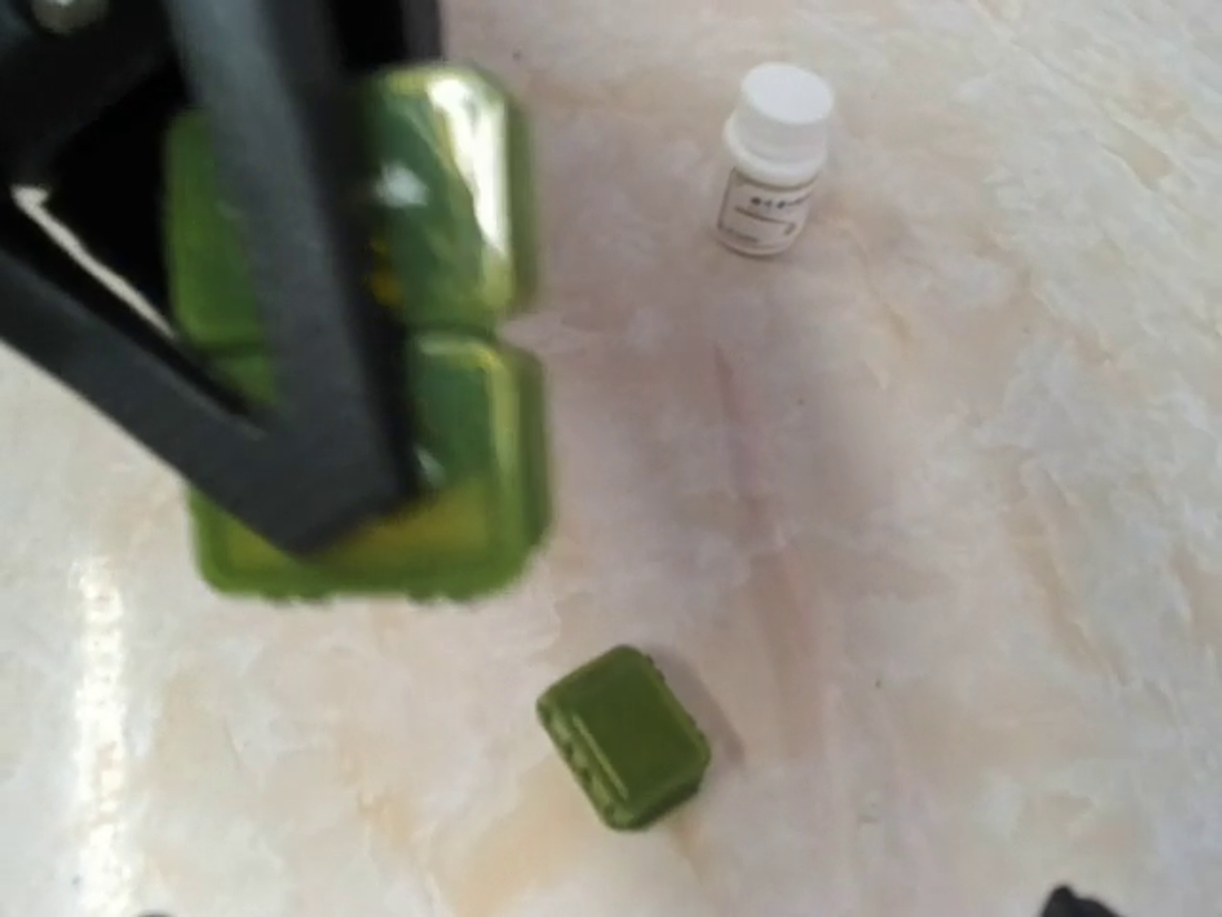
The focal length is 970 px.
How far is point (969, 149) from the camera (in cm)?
36.3
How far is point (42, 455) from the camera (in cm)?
26.7
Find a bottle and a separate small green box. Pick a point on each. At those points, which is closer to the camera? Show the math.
Bottle: pixel (774, 138), depth ≈ 28.3 cm
Separate small green box: pixel (634, 749), depth ≈ 21.8 cm
Depths: 21.8 < 28.3
Closer to the camera: separate small green box
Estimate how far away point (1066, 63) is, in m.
0.402
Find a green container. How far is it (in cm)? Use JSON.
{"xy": [443, 128], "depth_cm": 9.7}
